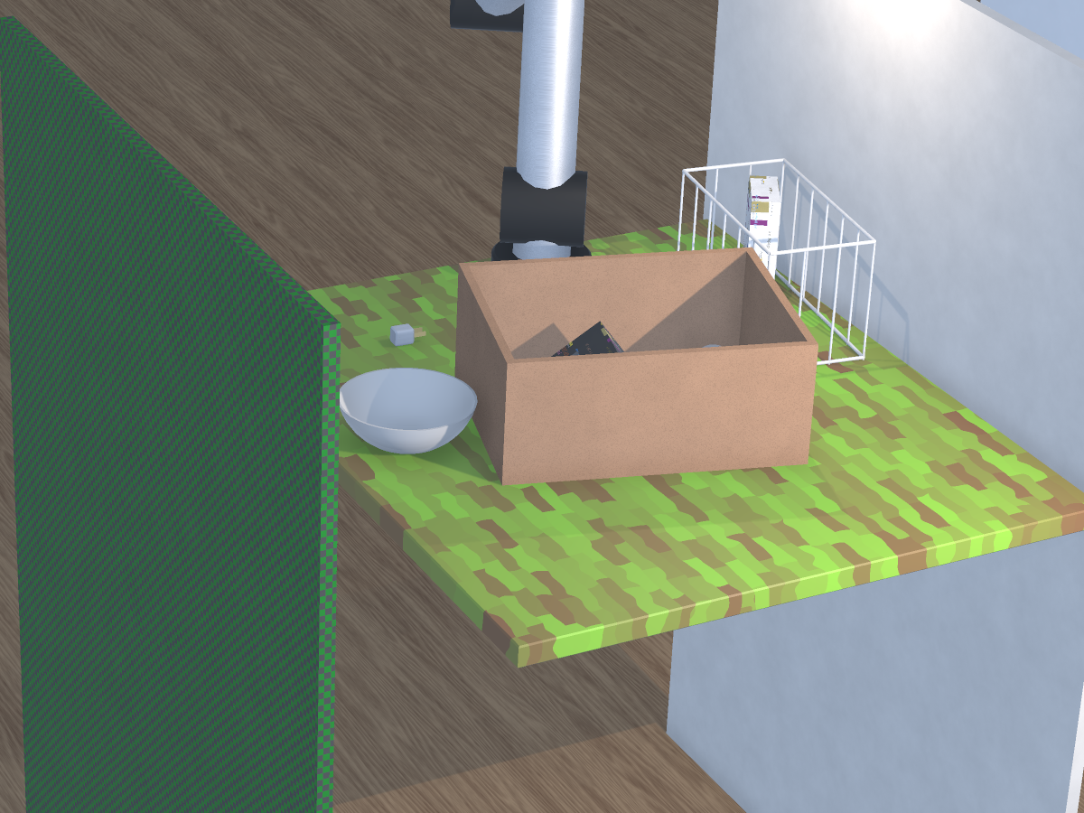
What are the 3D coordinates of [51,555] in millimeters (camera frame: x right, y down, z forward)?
(-662, 201, 4364)

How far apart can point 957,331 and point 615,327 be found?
453 millimetres

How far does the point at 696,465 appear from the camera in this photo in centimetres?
409.7

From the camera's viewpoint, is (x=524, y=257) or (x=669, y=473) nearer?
(x=669, y=473)

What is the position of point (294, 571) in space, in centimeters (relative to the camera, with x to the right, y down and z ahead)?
(-27.4, 18.2, 357.6)

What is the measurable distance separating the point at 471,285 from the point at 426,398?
16.0 cm

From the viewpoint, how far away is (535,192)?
4522 millimetres

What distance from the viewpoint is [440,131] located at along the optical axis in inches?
295.45

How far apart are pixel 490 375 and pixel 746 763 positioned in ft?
3.869

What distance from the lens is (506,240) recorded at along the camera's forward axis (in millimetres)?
4558

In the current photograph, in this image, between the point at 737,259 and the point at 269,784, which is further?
the point at 737,259

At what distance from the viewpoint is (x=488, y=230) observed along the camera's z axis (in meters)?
7.008

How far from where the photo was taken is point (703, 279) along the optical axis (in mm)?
4309

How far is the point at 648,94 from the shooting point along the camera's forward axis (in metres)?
7.771

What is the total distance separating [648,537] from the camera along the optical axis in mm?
3943

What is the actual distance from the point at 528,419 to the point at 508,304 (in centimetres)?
29.2

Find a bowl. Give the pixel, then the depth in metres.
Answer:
(406, 408), 4.192 metres
